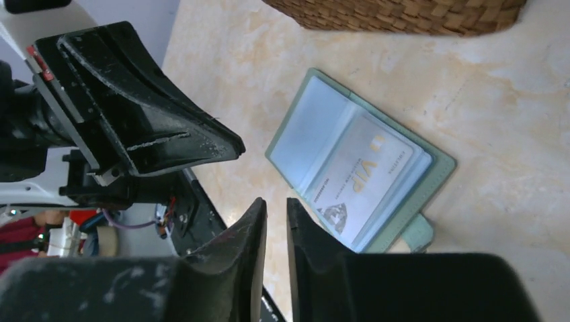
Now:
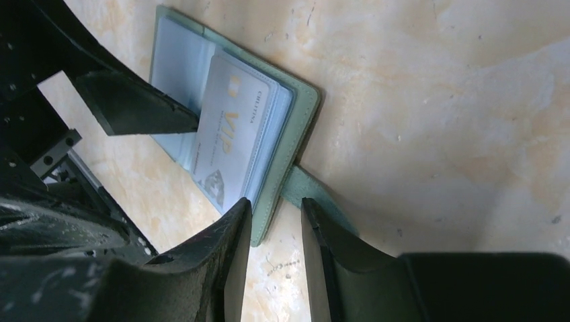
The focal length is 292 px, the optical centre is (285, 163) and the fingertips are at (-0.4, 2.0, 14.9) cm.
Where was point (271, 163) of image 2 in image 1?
[400, 207]
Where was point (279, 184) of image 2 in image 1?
[404, 225]
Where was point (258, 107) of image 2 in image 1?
[399, 163]
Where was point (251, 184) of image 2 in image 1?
[376, 221]
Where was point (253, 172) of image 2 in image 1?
[381, 211]
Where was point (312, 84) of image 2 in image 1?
[449, 155]
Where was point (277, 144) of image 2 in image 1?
[411, 194]
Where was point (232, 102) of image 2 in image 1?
[373, 154]
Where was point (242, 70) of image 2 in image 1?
[388, 133]
